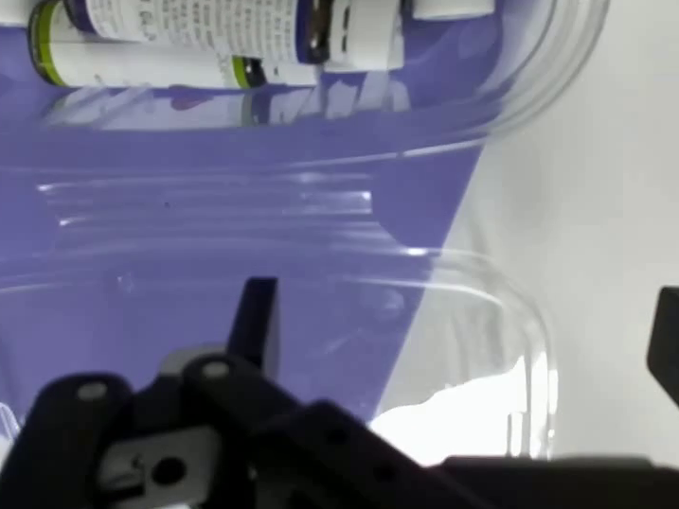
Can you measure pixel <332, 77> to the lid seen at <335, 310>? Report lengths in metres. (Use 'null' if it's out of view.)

0.074

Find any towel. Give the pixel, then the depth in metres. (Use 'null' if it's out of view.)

null

